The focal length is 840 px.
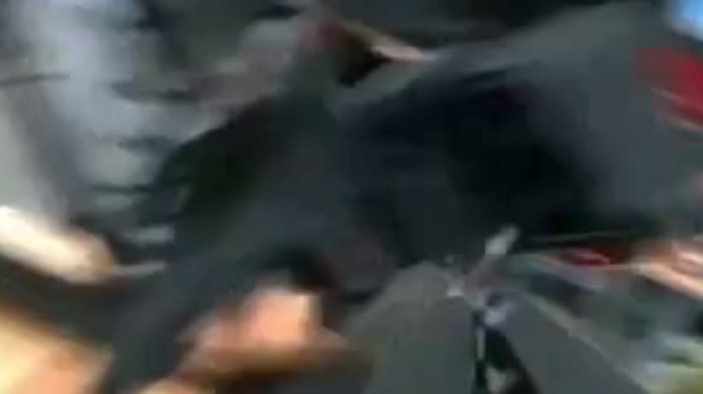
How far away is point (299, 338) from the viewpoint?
210mm

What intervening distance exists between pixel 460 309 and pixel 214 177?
4.46 inches

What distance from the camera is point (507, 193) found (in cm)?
19.8

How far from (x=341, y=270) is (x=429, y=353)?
12.6 centimetres

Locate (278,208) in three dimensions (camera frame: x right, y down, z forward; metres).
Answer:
(-0.017, 0.003, 0.195)

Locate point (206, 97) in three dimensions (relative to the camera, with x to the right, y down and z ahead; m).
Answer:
(-0.035, -0.025, 0.208)

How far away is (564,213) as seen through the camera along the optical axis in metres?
0.191

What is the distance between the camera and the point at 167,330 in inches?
7.07

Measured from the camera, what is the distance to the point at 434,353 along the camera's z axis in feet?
0.281

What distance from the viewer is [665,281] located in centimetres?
239.0

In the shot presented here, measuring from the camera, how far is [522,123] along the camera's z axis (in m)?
0.190

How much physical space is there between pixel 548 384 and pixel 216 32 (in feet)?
0.494

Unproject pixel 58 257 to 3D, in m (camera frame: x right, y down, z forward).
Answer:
(-0.265, 0.055, 0.770)

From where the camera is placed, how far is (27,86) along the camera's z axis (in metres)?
0.628

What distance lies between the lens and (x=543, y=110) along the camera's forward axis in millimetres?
186
